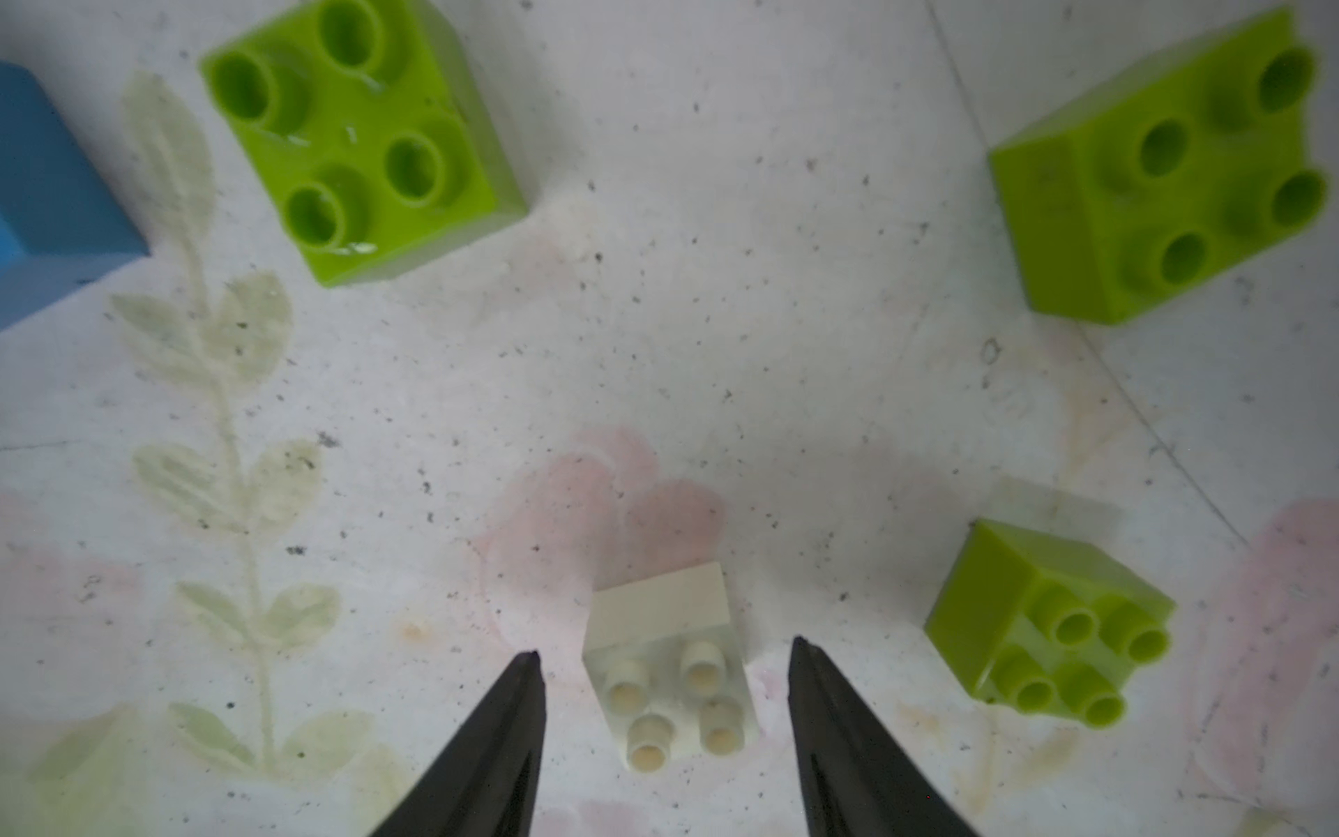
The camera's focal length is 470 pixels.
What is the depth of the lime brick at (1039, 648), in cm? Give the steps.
Physical size ≈ 3.9 cm
Endpoints: (1011, 706), (1091, 545)
Size in the image = √((1091 − 1011)² + (706 − 545)²) = 180 px
Distance from the camera = focal length × physical size ÷ size in the image = 470 × 3.9 ÷ 180 = 10.2 cm
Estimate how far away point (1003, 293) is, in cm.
9.6
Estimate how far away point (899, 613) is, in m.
0.119
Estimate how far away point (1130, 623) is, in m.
0.094
